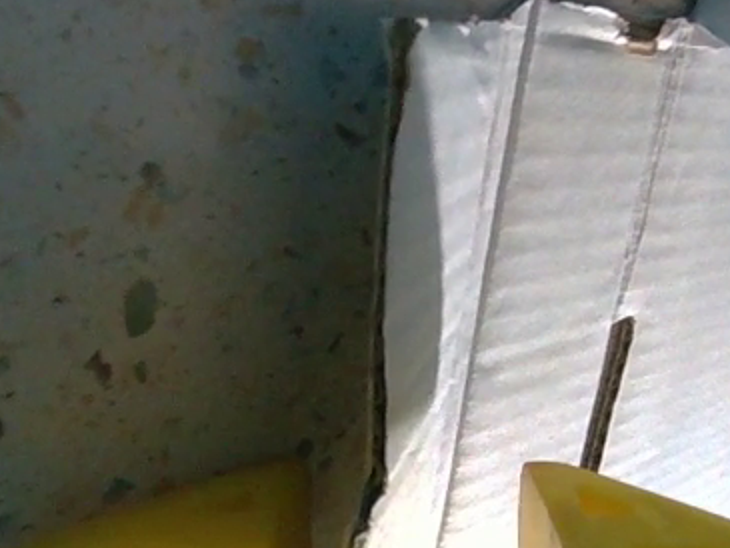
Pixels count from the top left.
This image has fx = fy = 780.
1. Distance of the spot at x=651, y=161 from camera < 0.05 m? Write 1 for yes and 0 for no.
0
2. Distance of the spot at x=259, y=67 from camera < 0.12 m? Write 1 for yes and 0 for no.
1
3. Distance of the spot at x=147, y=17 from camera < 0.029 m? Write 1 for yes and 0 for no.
0
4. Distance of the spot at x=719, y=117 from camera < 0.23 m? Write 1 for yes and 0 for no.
1
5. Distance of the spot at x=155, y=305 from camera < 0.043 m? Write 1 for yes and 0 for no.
0
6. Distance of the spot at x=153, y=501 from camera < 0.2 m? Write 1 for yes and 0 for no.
1
